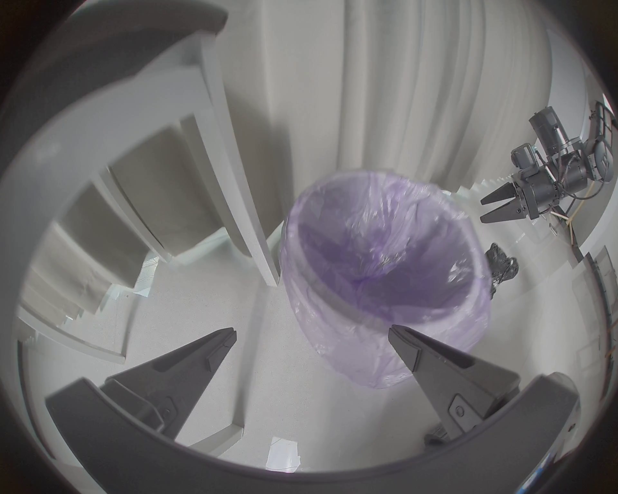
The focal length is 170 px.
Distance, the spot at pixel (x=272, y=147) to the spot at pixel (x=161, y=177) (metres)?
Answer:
0.249
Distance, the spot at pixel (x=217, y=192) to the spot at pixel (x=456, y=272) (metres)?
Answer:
0.390
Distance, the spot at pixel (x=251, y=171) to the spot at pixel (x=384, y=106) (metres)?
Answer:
0.299
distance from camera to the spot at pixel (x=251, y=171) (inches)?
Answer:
11.8
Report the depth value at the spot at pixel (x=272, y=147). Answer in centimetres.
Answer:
31.3
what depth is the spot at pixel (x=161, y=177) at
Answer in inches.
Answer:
10.5
